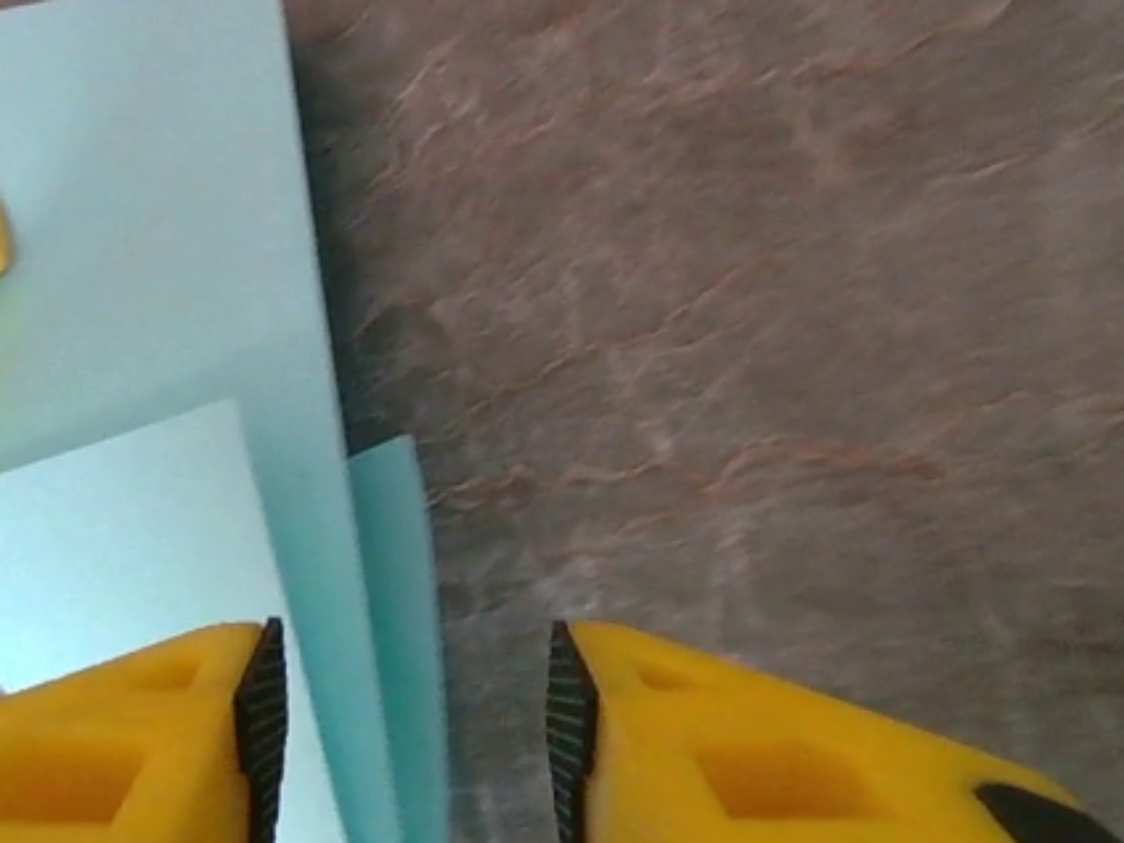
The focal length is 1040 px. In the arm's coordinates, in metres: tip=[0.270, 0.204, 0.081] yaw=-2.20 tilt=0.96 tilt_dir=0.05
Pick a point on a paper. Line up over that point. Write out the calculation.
Paper: at (88, 186)
Where the gripper would land: (743, 626)
Gap right in the picture ≈ -0.101 m
Gap up in the picture ≈ 0.075 m
Picture right, in the arm's axes = (cos(yaw), sin(yaw)) = (cos(-2.20), sin(-2.20)) = (-0.589, -0.808)
Picture up, in the arm's axes = (-sin(yaw), cos(yaw)) = (0.808, -0.589)
Move = gap right × picture right + gap up × picture up = -0.101 × (-0.589, -0.808) + 0.075 × (0.808, -0.589) = (0.120, 0.037) m
Goal = tip + move = (0.270, 0.204) + (0.120, 0.037) = (0.390, 0.241) m
Length of the move = √(0.120² + 0.037²) = 0.126 m
Lined up before moving (within 0.02 m)? 0.126 ≥ 0.02, so no
